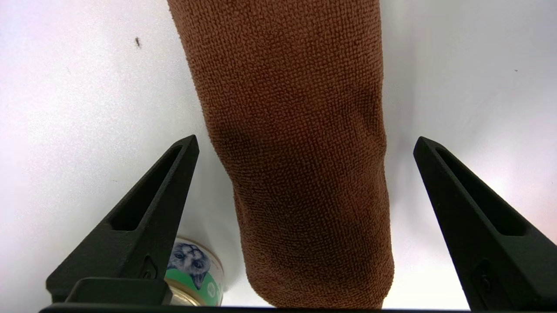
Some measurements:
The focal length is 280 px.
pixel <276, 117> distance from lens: 9 cm
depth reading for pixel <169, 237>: 9 cm
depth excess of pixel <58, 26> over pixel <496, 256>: 5 cm
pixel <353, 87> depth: 9 cm
